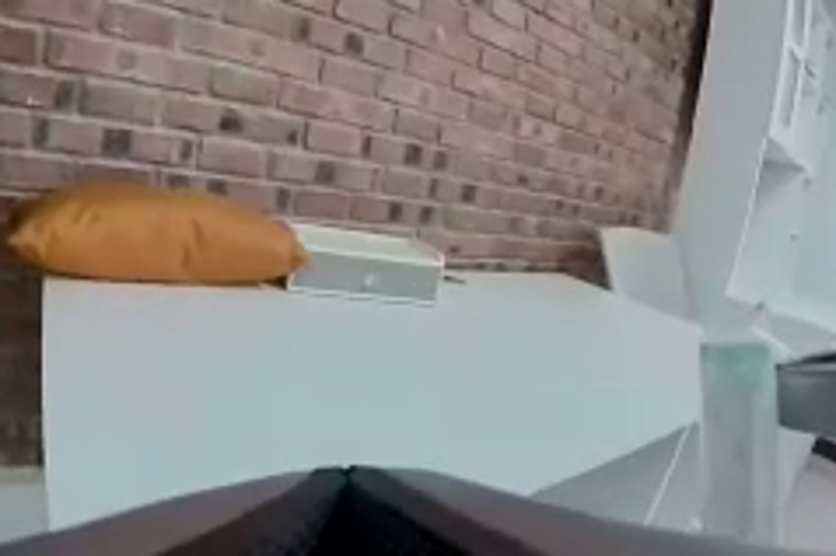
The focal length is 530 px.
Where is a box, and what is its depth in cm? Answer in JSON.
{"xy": [348, 264], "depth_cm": 78.5}
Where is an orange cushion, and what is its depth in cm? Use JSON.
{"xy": [92, 232], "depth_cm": 59.1}
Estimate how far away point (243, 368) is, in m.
0.505
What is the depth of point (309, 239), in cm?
80.2
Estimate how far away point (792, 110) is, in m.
1.549
